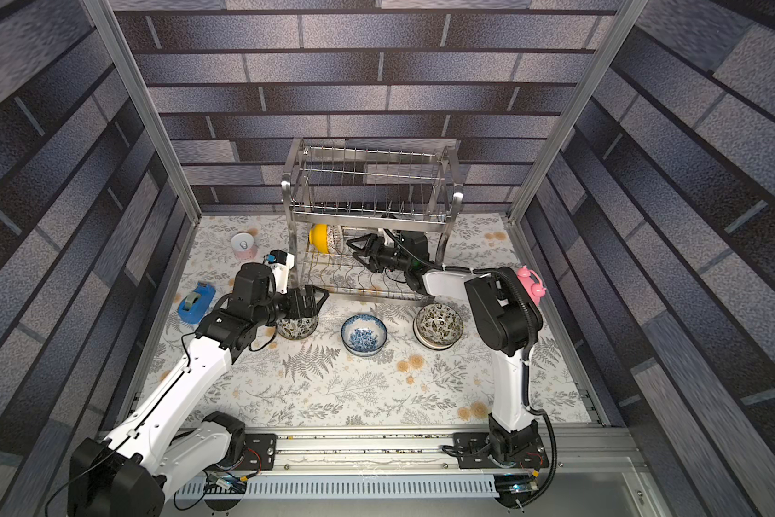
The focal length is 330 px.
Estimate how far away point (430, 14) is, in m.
0.80
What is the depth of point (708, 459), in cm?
61.4
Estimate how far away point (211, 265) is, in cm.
109.7
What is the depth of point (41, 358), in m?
0.62
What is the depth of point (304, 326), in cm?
94.4
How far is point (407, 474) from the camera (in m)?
0.73
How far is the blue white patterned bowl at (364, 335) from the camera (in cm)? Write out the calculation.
Opposite edges: (341, 335), (386, 335)
Actual size ≈ 12.0 cm
Size in the image = 386 - 341 = 45 px
Distance = focal length × actual size / size in the image = 330 × 12.0 / 45 = 88.0 cm
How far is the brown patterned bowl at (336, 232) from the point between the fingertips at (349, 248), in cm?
16.5
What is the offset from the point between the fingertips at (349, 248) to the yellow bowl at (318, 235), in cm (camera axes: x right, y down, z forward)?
-9.1, -4.2, 6.7
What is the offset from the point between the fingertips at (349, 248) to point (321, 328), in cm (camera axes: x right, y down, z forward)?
-7.8, 22.7, -0.7
